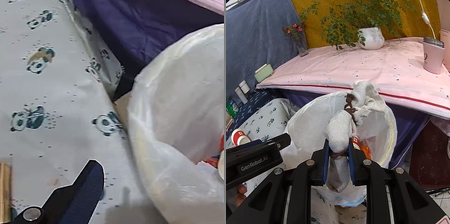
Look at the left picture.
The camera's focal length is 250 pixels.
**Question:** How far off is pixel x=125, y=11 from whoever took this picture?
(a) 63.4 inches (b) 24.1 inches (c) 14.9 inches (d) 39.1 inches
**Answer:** b

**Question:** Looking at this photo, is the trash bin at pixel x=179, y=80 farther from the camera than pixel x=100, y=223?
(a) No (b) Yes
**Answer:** b

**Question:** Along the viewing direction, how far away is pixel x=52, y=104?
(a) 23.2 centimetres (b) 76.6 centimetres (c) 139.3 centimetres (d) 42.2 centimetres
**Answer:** a

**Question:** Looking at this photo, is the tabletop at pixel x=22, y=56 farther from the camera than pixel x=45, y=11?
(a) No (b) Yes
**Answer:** a

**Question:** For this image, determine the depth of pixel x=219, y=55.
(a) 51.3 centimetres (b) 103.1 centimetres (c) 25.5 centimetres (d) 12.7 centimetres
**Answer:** c

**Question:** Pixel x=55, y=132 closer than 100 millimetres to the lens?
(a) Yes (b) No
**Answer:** b

